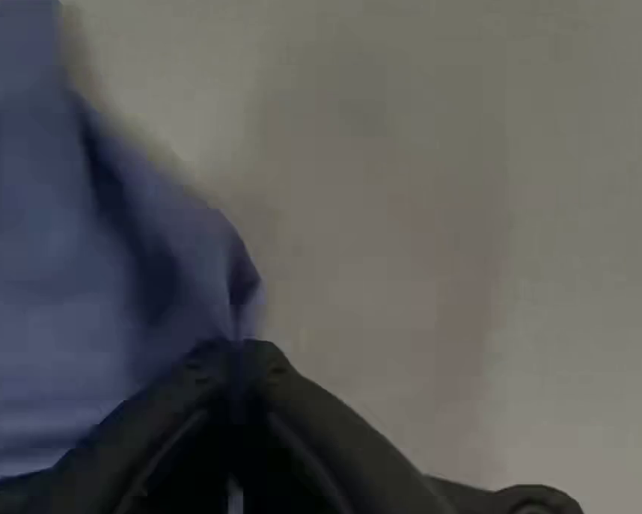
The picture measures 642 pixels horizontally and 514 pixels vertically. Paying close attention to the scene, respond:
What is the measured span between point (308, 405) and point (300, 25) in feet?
0.48

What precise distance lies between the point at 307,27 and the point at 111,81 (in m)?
0.09

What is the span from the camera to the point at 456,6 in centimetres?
18.7

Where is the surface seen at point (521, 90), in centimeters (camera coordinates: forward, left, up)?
(18.3, -10.0, 7.4)

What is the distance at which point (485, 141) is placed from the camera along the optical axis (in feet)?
0.56

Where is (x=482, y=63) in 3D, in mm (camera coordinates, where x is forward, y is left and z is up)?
(181, -81, 87)

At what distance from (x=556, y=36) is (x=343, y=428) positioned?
0.788ft

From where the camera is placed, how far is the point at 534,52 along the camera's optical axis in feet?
0.64

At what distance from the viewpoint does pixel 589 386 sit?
0.17 metres

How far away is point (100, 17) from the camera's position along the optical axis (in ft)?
0.46

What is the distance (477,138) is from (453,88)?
2.5 cm

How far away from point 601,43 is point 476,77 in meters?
0.13

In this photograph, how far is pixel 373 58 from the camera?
0.17m

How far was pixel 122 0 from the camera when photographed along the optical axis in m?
0.14

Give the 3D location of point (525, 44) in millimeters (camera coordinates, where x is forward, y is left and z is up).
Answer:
(194, -115, 105)

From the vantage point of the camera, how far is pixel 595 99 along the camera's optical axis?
0.651ft

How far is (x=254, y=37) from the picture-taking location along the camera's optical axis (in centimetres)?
15.5
